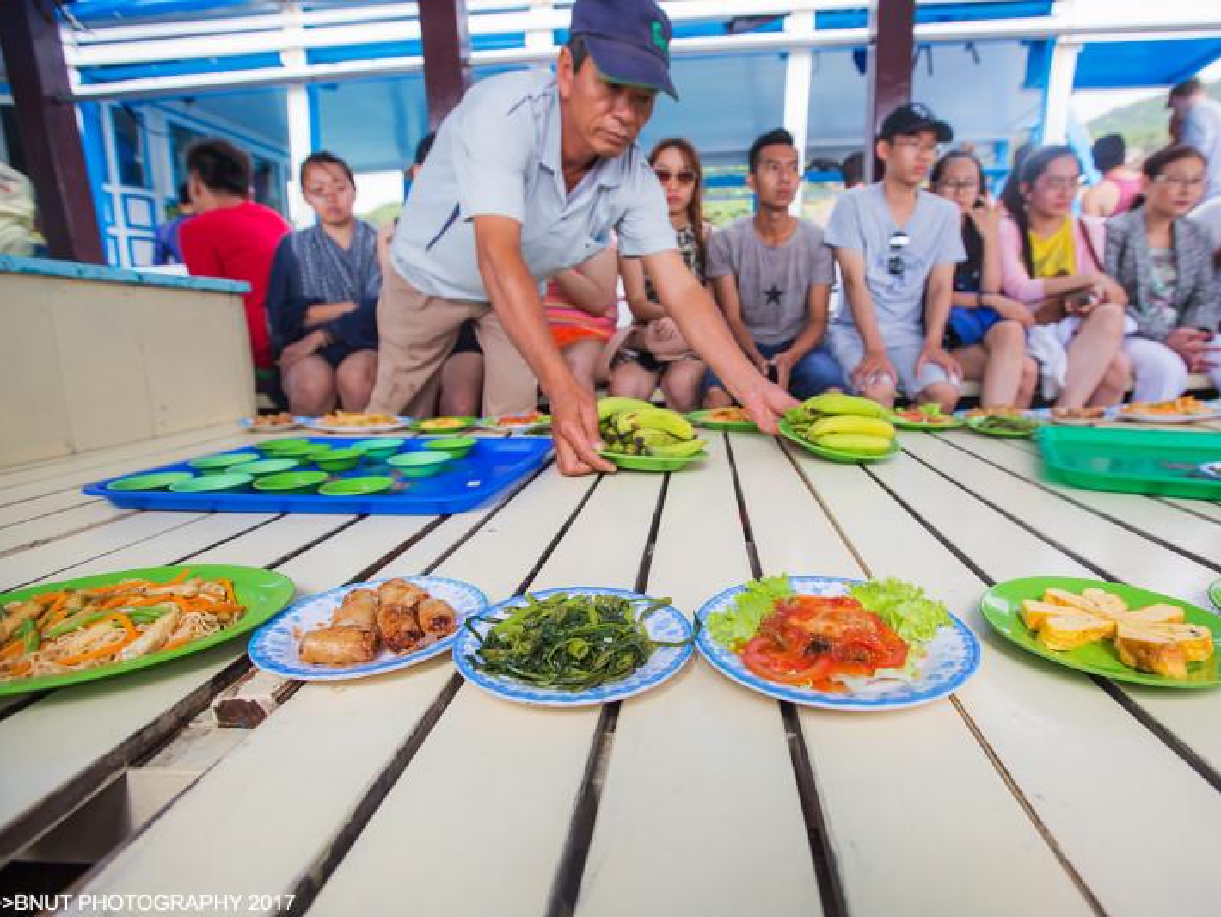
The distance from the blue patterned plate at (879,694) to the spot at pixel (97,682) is 23.2 inches.
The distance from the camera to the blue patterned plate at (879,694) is 22.4 inches.
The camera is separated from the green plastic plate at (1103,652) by 25.1 inches.
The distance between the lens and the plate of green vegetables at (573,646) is 23.8 inches.
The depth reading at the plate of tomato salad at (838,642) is 23.8 inches.
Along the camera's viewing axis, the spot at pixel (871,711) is 22.8 inches out.
